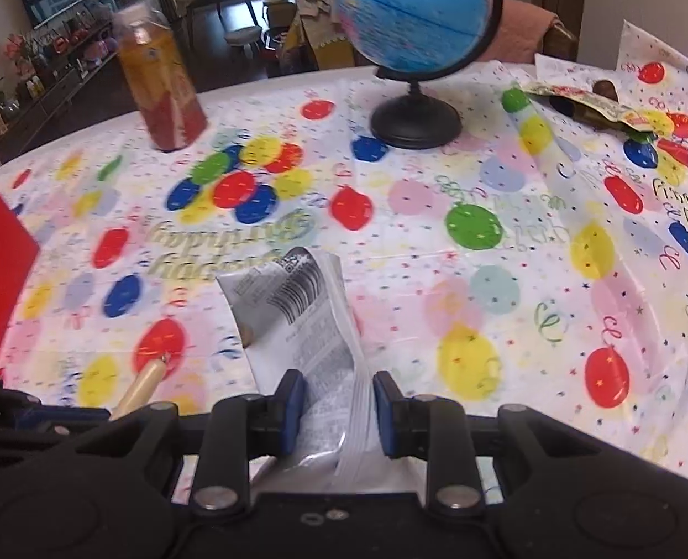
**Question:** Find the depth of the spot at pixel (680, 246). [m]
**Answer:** 0.258 m.

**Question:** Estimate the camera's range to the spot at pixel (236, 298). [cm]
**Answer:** 16.3 cm.

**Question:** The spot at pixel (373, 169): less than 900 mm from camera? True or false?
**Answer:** True.

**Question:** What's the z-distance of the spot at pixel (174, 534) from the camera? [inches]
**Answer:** 1.8 in.

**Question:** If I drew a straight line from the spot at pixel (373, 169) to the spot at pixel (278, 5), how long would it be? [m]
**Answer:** 2.877 m.

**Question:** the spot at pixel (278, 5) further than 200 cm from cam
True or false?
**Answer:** True.

